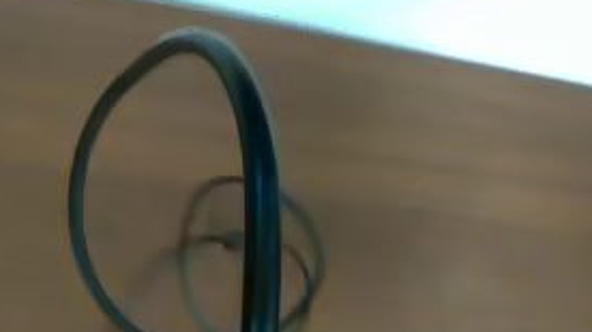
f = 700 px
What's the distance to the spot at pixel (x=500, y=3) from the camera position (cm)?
around 58.1 centimeters
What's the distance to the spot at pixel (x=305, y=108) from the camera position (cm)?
around 56.8 centimeters
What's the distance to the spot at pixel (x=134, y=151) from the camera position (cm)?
around 50.0 centimeters
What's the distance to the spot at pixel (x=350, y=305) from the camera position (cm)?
around 51.5 centimeters
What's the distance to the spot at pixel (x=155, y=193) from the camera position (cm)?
around 49.3 centimeters
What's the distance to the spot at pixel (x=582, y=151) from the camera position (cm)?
around 66.4 centimeters
